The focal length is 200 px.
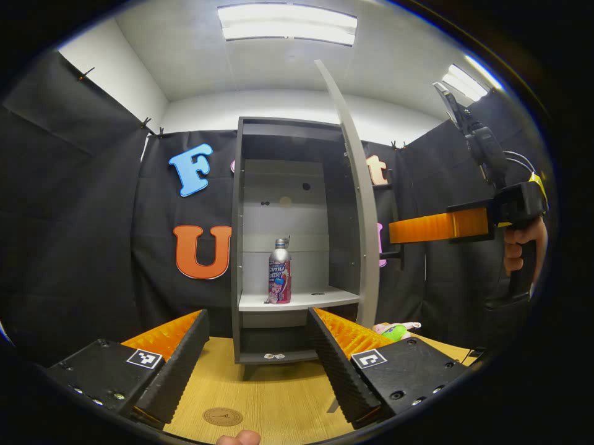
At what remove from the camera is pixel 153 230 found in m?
0.78

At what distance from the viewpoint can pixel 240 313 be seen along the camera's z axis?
459 mm

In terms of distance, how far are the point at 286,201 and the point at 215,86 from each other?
2000 mm

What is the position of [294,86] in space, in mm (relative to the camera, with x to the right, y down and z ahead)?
(61, -1779, 1791)

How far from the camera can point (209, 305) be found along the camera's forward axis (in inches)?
29.66

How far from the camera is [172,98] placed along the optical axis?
5.041 ft

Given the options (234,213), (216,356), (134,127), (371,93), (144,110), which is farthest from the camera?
(371,93)

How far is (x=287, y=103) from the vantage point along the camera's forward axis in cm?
174.3

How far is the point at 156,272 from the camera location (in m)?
0.73

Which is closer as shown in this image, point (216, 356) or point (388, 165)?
point (216, 356)

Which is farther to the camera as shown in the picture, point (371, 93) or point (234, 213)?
point (371, 93)

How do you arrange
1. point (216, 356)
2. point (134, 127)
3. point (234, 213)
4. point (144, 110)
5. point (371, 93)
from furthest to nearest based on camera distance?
point (371, 93)
point (144, 110)
point (134, 127)
point (216, 356)
point (234, 213)

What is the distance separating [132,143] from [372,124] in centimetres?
204.5

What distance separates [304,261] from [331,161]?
0.44 metres

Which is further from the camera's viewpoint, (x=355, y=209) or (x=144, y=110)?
(x=144, y=110)

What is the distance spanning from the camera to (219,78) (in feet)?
4.85

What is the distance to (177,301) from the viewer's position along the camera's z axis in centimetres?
72.9

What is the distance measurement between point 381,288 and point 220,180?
1151 mm

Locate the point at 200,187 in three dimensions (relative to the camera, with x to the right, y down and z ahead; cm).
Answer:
(-48.5, -20.7, 91.0)

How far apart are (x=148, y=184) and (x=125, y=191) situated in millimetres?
149

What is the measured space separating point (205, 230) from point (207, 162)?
449 mm

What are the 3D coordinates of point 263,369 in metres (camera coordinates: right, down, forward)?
(-0.087, 0.583, 0.504)

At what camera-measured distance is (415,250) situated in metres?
1.15
